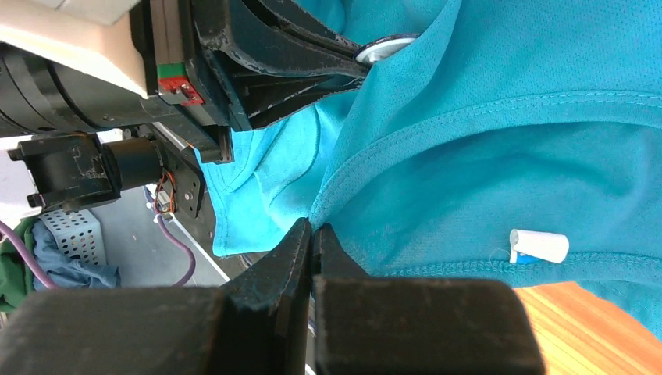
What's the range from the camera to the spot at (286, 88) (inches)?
The spot at (286, 88) sits about 6.7 inches away.
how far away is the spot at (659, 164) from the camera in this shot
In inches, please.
5.6 inches from the camera.
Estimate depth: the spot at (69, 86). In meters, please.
The camera is 0.121 meters from the spot at (69, 86).
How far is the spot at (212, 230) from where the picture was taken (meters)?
Somewhere near 0.420 meters.
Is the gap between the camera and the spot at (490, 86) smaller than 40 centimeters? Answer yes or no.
Yes
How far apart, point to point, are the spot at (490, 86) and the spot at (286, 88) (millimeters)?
roughly 97 millimeters
